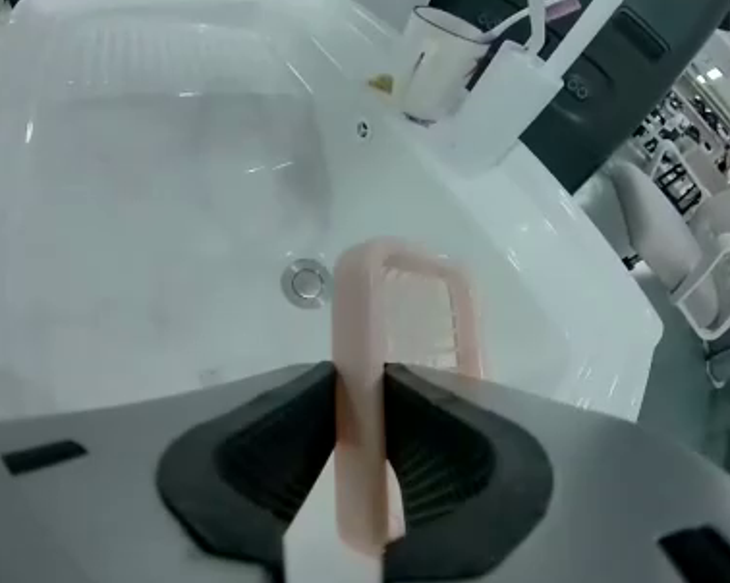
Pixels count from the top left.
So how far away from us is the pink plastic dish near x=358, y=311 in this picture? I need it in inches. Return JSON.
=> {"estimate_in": 4.5}
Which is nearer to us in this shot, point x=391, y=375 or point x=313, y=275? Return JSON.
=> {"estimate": "point x=391, y=375"}
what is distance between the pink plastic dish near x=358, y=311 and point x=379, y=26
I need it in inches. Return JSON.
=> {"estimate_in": 15.7}
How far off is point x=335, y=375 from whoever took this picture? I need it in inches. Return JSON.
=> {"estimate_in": 4.5}
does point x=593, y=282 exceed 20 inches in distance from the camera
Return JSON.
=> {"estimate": false}
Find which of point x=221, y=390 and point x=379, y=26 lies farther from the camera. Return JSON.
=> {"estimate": "point x=379, y=26"}
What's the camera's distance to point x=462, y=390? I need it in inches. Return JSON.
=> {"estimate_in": 3.6}
